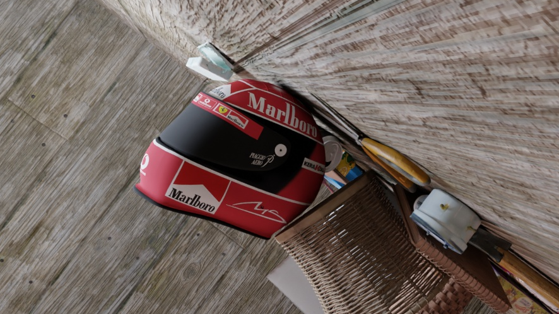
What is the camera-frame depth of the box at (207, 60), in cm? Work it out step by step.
Edges: (188, 58), (229, 81)
True span parallel to the image plane: about 9.0 cm
Span in the image = sqrt((229 - 188)^2 + (81 - 58)^2) = 47 px
Focal length: about 580 px
Distance from the camera = focal length * true span / span in the image = 580 * 9.0 / 47 = 111.1 cm
